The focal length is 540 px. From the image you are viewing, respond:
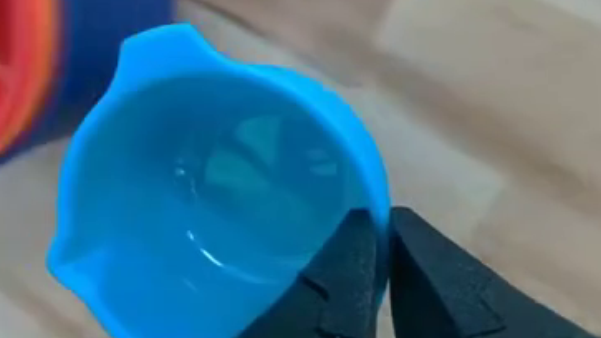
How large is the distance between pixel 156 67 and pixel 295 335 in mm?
65

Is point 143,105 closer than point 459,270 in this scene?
No

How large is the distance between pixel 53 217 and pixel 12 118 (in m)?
0.10

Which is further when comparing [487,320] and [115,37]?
[115,37]

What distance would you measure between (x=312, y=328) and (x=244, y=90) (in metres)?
0.07

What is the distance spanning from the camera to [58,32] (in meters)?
0.11

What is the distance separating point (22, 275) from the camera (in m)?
0.22

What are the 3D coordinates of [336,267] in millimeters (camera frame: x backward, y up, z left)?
(-78, -14, -5)

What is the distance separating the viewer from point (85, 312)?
21.2 centimetres

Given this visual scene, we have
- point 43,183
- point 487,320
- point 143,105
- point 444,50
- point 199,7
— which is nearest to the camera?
point 487,320

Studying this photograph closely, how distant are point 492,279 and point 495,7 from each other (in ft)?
0.28

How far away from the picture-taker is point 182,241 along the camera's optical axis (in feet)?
0.46

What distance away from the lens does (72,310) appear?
21.5 cm

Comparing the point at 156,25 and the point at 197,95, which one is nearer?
the point at 197,95

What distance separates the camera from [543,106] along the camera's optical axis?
134 millimetres

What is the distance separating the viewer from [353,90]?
0.15m

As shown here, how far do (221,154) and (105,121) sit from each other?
0.03 meters

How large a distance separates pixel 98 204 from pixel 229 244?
34 millimetres

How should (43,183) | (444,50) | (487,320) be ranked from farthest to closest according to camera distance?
(43,183) → (444,50) → (487,320)

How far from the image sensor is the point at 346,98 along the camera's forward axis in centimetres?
15.3

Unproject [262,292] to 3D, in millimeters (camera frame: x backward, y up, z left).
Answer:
(-138, -31, 9)

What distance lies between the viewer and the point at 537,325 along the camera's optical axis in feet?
0.20

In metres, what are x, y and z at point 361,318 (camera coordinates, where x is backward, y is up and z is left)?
(-0.064, -0.017, -0.007)
